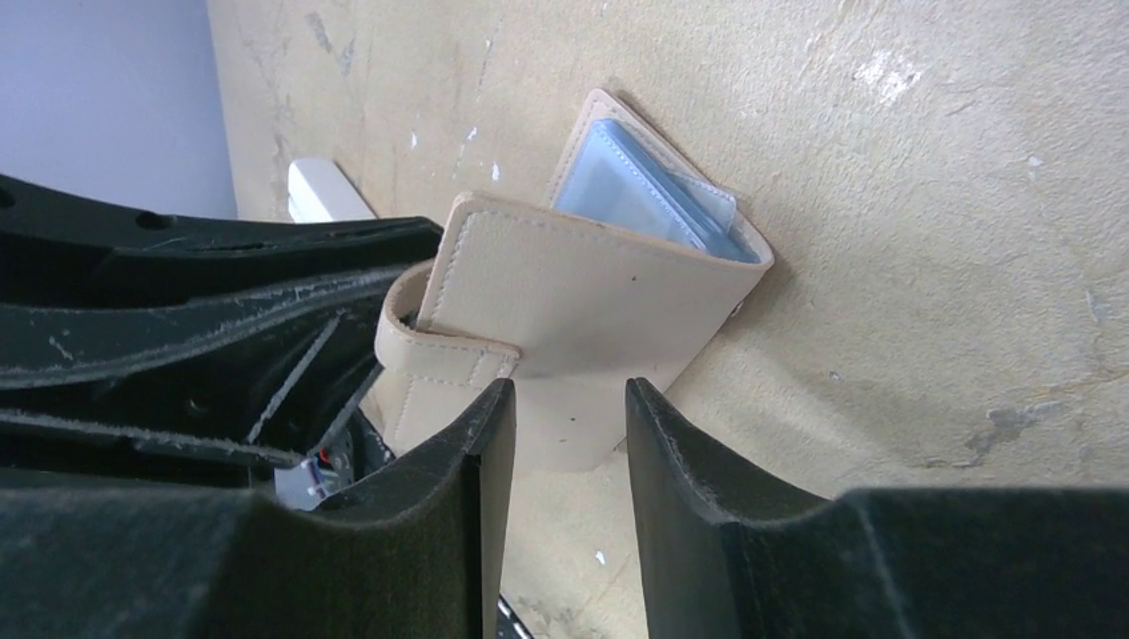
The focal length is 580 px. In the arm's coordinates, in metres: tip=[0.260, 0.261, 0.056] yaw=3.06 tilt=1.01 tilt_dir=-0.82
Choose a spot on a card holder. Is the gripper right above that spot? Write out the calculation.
Card holder: pixel (562, 302)
Spot straight below the gripper: (593, 380)
Offset right in the picture ~ 0.005 m (measured parallel to the ground, though from here the point appears left of the landing spot)
Offset up in the picture ~ 0.024 m
Picture right, in the arm's axes = (cos(yaw), sin(yaw)) = (cos(3.06), sin(3.06)) = (-0.997, 0.082)
Picture up, in the arm's axes = (-sin(yaw), cos(yaw)) = (-0.082, -0.997)
Move = offset right * picture right + offset up * picture up = 0.005 * (-0.997, 0.082) + 0.024 * (-0.082, -0.997) = (-0.007, -0.024) m
New position = tip + move = (0.260, 0.261) + (-0.007, -0.024) = (0.253, 0.237) m
Length of the move = sqrt((-0.007)**2 + (-0.024)**2) = 0.025 m
Lined up (within 0.02 m)? 0.025 >= 0.02, so no
